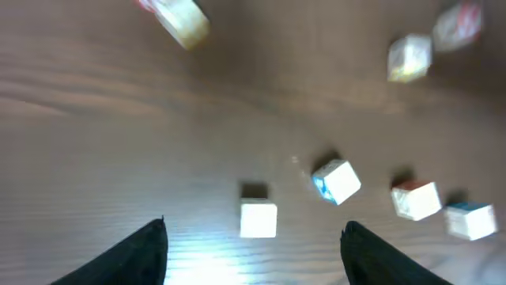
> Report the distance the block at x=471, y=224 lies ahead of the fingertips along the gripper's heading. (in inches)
Approximately 5.5 in.
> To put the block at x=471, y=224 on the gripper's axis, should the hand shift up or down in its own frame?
Go down.
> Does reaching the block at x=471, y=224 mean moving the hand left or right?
It's right for the block at x=471, y=224.
